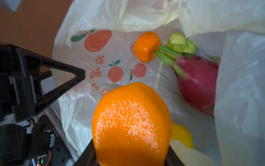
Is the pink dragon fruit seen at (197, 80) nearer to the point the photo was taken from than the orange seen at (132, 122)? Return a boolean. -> False
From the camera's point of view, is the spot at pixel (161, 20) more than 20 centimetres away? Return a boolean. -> False
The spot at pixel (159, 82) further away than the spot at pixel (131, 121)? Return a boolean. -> True
